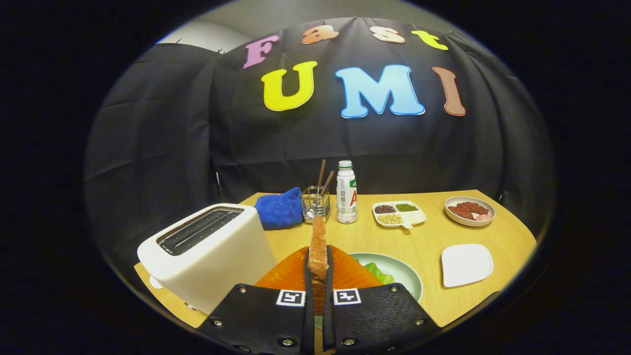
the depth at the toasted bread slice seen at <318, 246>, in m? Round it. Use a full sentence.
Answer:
The toasted bread slice seen at <318, 246> lies at roughly 0.13 m from the camera.
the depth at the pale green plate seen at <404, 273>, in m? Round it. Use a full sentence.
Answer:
The pale green plate seen at <404, 273> lies at roughly 0.23 m from the camera.
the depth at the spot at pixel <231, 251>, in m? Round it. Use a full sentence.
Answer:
The spot at pixel <231, 251> lies at roughly 0.17 m from the camera.
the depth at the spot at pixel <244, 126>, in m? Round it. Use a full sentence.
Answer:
The spot at pixel <244, 126> lies at roughly 0.74 m from the camera.
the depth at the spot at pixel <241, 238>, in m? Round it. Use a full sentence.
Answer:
The spot at pixel <241, 238> lies at roughly 0.19 m from the camera.
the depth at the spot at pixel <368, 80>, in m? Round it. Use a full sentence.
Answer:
The spot at pixel <368, 80> lies at roughly 0.53 m from the camera.
